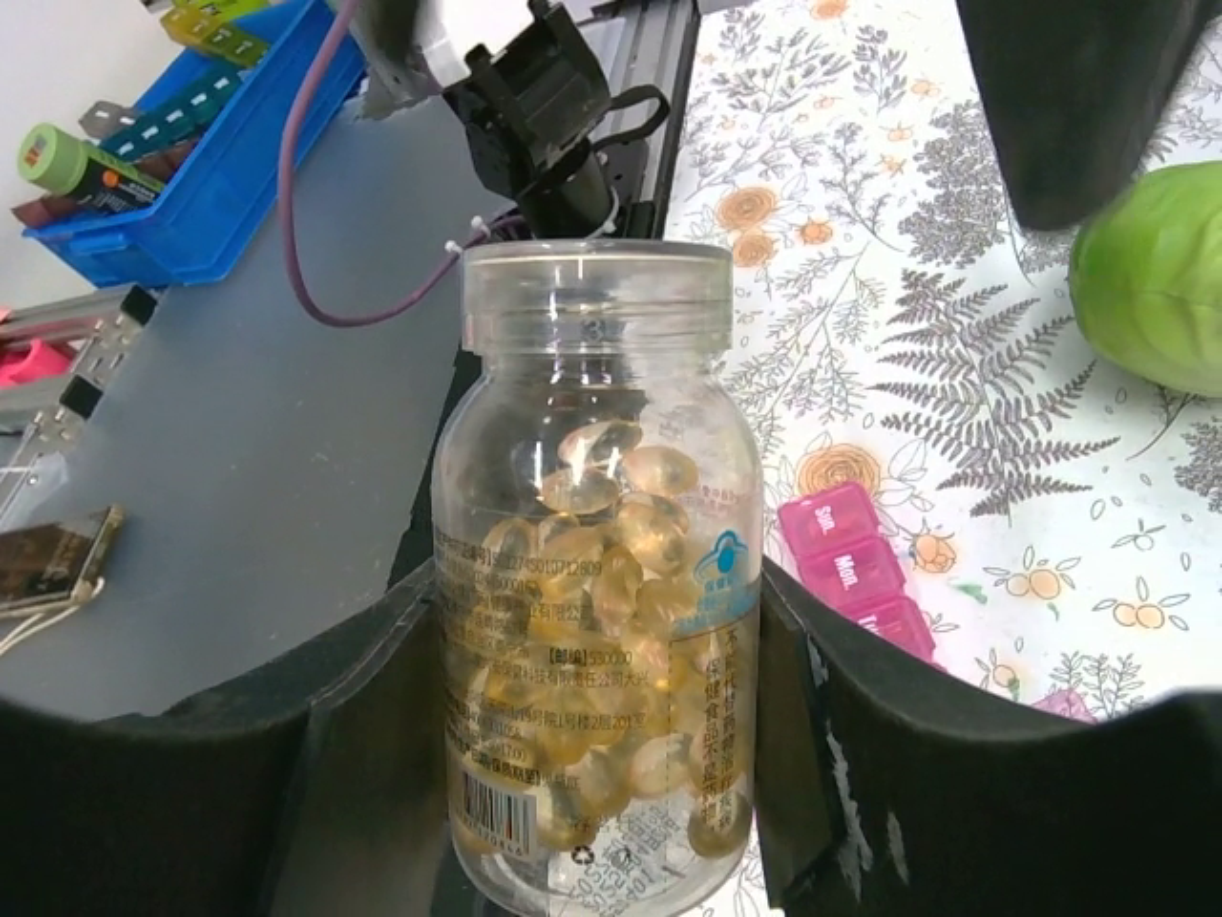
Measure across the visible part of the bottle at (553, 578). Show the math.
Physical size: about 4.7 cm
Edge pixels: (438, 578), (758, 578)
Size in pixels = 758 - 438 = 320 px
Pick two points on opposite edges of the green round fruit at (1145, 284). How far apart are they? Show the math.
Physical size: about 7.7 cm
Edge pixels: (1145, 176), (1145, 377)
Size in pixels = 377 - 176 = 201 px
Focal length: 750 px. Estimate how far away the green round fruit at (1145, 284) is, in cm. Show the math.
Depth = focal length * physical size / size in pixels = 750 * 7.7 / 201 = 28.7 cm
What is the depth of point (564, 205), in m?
0.472
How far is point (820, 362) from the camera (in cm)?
40.2
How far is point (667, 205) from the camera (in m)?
0.518
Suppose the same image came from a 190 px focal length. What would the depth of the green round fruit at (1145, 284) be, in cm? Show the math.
Depth = focal length * physical size / size in pixels = 190 * 7.7 / 201 = 7.3 cm
